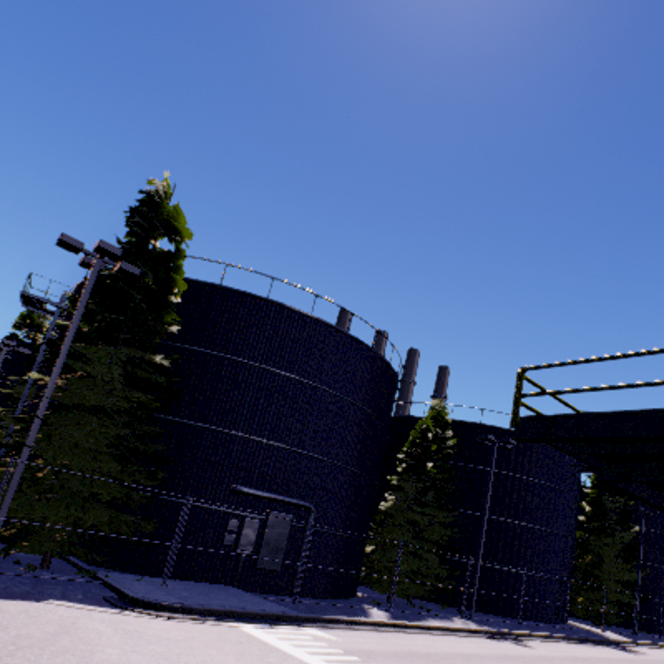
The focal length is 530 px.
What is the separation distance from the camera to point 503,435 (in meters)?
35.1

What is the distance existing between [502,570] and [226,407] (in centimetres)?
2172

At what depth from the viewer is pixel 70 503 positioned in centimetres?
1725

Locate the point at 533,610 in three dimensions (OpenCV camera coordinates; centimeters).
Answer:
(1327, 1836, 3161)

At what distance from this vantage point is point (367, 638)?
1570 centimetres

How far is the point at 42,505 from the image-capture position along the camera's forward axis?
1678cm

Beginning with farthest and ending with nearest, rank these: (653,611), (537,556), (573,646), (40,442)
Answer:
(653,611)
(537,556)
(573,646)
(40,442)

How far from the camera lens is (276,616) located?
1571 cm

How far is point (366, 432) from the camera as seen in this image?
86.6ft

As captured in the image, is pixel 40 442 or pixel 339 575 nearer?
pixel 40 442

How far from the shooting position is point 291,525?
2196 centimetres

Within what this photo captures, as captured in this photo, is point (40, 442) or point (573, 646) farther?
point (573, 646)

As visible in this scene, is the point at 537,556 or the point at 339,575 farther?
the point at 537,556

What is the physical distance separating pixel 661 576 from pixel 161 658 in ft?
168

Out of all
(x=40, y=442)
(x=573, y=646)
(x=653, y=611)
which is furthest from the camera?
(x=653, y=611)

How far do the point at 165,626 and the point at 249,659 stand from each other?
2920mm

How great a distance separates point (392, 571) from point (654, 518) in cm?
3413

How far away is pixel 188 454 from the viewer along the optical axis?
2173 centimetres

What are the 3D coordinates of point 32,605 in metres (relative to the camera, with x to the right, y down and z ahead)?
(-6.95, 6.46, 12.55)

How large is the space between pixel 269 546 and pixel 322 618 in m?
5.19

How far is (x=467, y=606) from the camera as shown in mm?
30928

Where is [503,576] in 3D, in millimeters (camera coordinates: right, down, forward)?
(11162, 15964, 31687)

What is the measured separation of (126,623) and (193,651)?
8.08 feet
